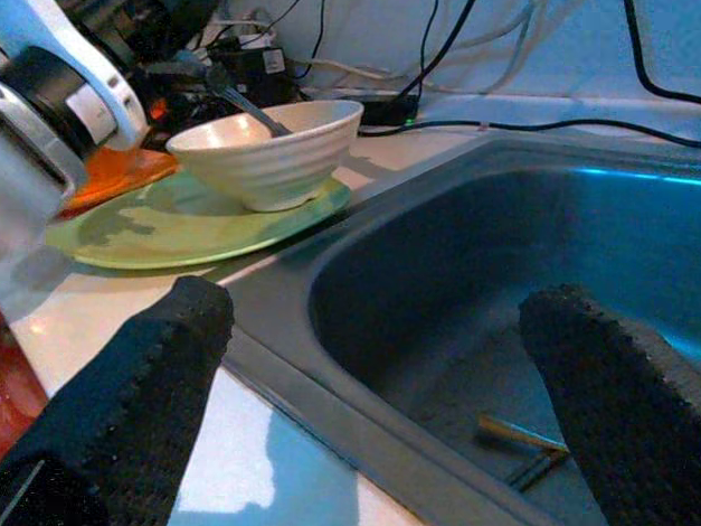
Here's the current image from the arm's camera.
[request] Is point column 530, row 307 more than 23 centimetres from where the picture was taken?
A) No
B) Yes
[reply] A
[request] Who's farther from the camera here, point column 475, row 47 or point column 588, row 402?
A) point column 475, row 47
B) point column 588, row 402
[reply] A
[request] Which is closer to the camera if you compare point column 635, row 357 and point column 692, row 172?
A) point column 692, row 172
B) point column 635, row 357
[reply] B
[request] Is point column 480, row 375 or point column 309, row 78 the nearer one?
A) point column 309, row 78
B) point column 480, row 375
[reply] B
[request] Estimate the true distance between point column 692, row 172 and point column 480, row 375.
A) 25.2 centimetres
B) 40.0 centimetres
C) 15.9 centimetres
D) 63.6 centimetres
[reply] A
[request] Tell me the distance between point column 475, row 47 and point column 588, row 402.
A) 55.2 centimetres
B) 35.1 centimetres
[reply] A
